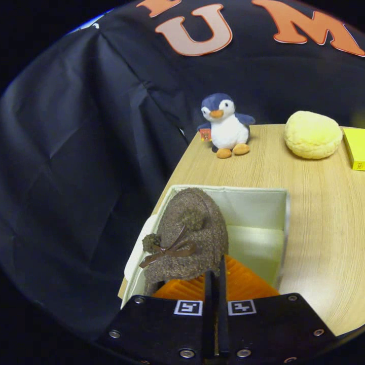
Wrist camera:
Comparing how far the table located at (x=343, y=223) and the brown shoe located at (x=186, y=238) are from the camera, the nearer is the brown shoe.
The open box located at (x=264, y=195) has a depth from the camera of 207 mm.
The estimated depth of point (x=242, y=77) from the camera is 521 mm.
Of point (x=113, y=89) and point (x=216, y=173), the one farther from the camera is point (x=113, y=89).
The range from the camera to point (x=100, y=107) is 747 mm.
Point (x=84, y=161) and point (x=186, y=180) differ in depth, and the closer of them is point (x=186, y=180).
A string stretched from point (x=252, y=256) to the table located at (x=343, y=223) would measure 232 mm.
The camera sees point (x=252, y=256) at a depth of 287 mm.
